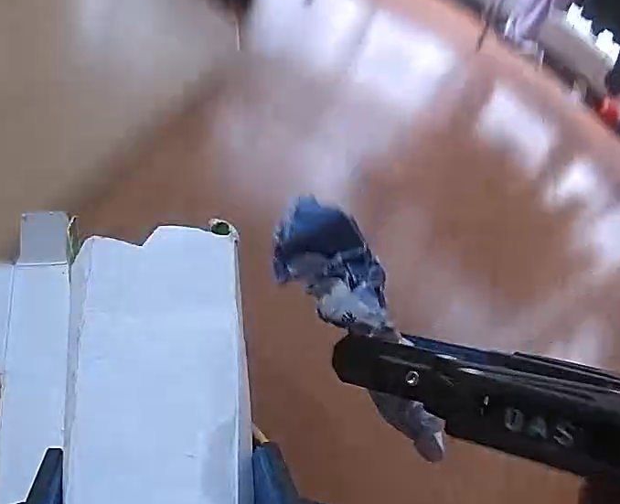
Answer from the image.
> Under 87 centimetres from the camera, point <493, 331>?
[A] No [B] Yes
[A]
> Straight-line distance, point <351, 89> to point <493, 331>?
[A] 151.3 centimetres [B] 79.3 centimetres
[B]
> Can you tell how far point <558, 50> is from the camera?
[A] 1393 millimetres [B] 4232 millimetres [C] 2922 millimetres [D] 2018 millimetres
[C]
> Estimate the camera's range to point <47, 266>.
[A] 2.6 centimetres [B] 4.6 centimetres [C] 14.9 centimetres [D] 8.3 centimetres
[C]
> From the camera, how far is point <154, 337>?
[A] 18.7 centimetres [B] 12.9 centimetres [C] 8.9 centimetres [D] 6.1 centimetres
[B]
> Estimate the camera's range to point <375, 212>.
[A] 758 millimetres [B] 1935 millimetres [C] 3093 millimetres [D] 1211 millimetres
[D]
